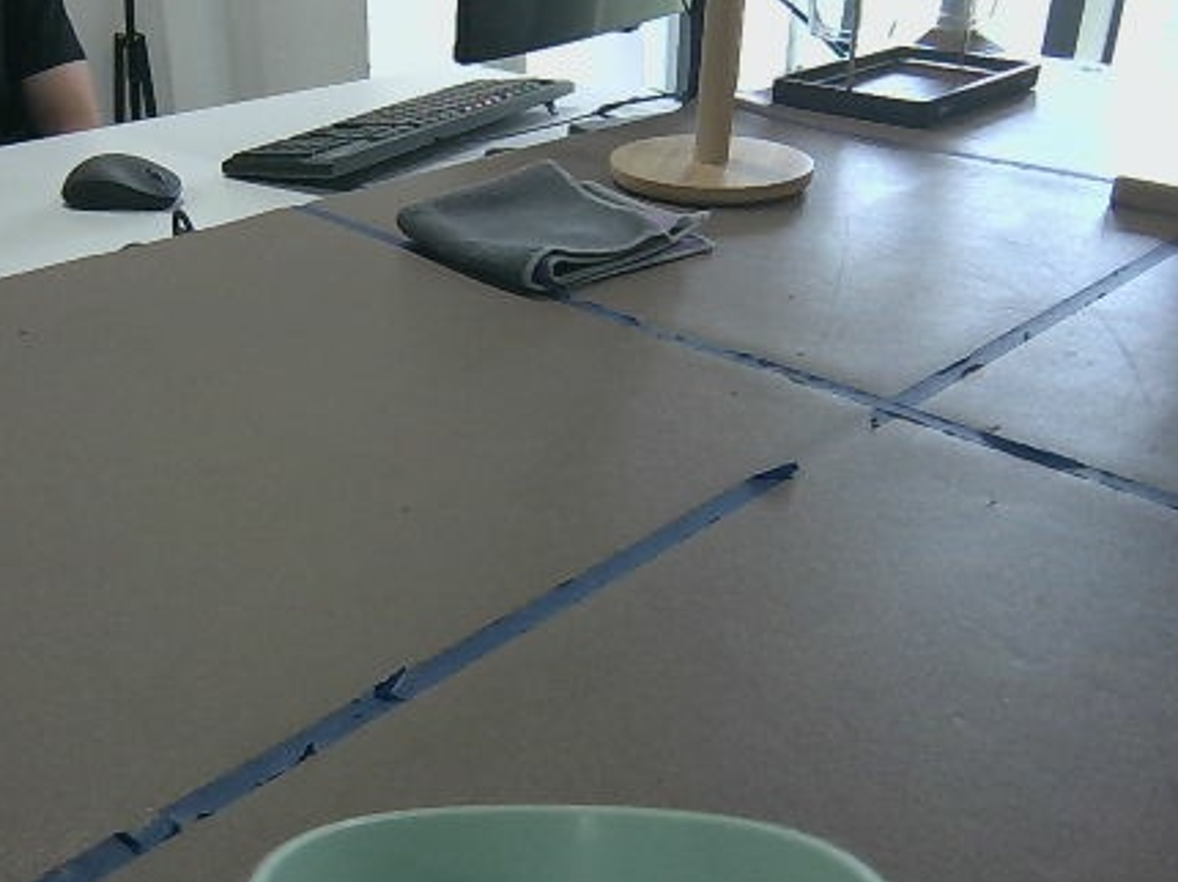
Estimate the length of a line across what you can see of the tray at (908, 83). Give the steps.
Physical size ≈ 17.4 cm
Edge pixels: (794, 74), (1014, 97)
Apparent size = √((1014 − 794)² + (97 − 74)²) = 221 px
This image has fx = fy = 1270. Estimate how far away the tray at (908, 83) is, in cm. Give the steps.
Distance = focal length × physical size ÷ apparent size = 1270 × 17.4 ÷ 221 = 100.0 cm
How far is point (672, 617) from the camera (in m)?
0.382
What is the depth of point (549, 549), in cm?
41.8
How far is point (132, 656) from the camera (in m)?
0.369
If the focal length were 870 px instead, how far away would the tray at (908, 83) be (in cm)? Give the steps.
Distance = focal length × physical size ÷ apparent size = 870 × 17.4 ÷ 221 = 68.5 cm
